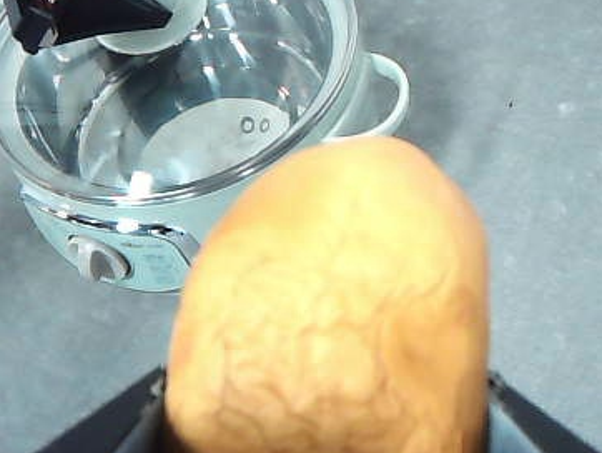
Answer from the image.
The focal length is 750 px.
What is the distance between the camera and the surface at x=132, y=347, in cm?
51.8
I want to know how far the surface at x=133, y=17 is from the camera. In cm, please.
41.9
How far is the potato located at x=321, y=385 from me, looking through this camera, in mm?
94
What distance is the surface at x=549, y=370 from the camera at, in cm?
45.9
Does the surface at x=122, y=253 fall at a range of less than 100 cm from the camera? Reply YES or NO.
YES.
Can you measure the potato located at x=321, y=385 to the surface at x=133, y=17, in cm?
36.4
